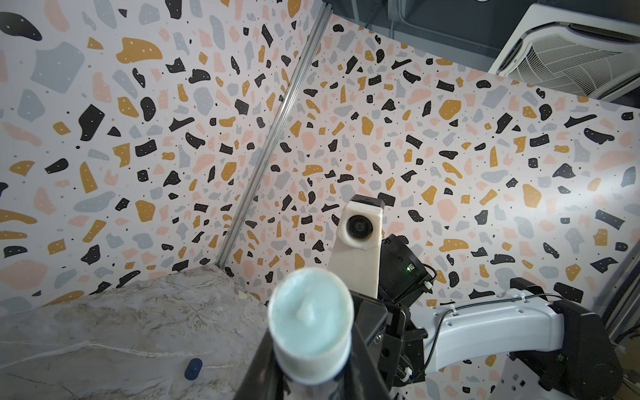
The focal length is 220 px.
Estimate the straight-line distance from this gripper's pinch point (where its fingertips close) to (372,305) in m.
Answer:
0.095

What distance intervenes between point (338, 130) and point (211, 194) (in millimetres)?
462

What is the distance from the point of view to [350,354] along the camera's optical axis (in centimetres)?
7.4

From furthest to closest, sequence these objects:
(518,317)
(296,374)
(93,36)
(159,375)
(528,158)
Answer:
(528,158), (159,375), (93,36), (518,317), (296,374)

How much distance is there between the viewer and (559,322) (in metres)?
0.272

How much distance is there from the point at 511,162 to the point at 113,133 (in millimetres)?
956

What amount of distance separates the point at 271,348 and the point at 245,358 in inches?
21.81

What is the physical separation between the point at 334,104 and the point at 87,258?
0.765 meters

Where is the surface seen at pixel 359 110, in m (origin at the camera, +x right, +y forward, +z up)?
(0.147, 0.757, 0.316)

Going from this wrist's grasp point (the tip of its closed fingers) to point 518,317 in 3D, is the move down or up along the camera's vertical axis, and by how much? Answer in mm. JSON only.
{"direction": "down", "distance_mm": 73}

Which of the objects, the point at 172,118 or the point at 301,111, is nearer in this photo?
the point at 172,118

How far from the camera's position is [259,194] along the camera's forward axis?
847mm

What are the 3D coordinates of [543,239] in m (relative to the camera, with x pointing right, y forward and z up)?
(0.608, 0.596, -0.070)

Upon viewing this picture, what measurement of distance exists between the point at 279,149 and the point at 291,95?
0.180m

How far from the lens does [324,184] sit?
78.3cm

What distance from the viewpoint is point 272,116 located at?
2.564 feet

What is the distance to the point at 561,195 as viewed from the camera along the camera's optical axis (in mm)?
589

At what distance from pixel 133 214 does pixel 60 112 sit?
0.743ft

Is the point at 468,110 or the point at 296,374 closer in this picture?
the point at 296,374

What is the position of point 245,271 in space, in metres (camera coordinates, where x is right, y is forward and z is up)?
(-0.268, 0.854, -0.217)

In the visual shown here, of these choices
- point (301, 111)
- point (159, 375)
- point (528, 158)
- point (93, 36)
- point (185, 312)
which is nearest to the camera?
point (93, 36)

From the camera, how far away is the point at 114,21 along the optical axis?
0.361 meters

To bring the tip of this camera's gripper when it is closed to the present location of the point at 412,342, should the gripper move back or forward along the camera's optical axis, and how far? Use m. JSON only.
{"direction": "forward", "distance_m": 0.173}

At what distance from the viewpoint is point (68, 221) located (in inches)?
16.50

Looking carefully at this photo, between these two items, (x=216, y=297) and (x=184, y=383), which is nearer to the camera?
(x=184, y=383)

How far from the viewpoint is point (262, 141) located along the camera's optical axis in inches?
31.17

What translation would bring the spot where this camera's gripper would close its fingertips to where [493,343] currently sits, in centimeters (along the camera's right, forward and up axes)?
(22.8, 19.0, -10.6)
